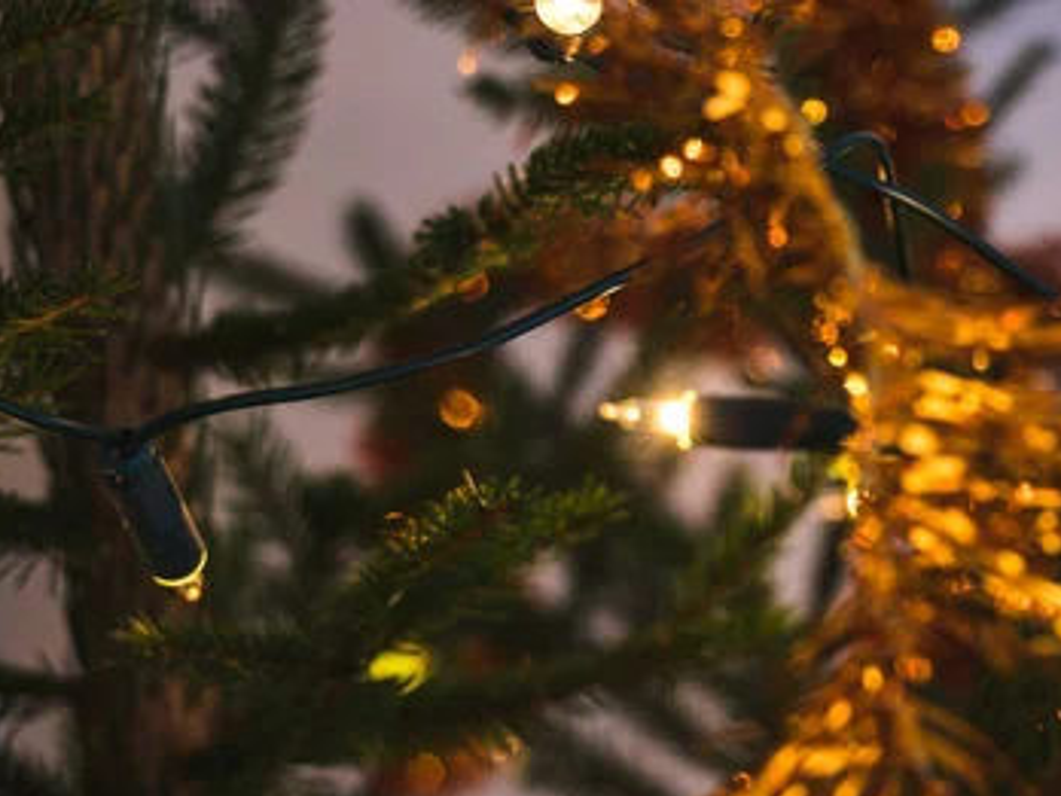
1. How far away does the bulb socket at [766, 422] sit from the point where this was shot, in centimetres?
It's about 54.2cm away.
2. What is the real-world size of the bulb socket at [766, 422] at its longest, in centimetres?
About 3.3cm, I think.
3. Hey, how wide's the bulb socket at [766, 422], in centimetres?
1.0cm, roughly.
